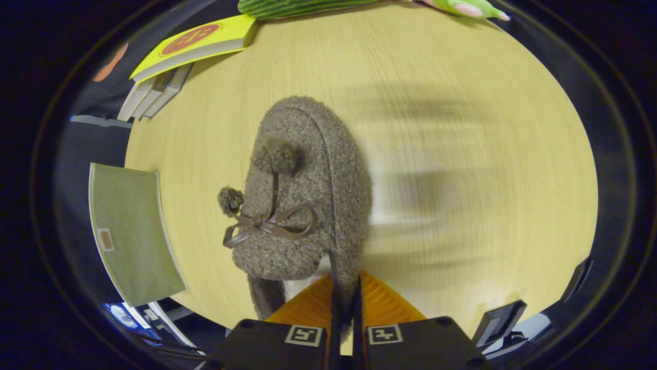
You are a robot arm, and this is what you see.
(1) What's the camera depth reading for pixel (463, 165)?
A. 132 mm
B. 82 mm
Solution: A
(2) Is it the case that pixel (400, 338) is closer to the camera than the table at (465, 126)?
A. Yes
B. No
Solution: A
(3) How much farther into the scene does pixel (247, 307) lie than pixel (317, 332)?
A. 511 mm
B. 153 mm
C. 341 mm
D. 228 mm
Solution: B
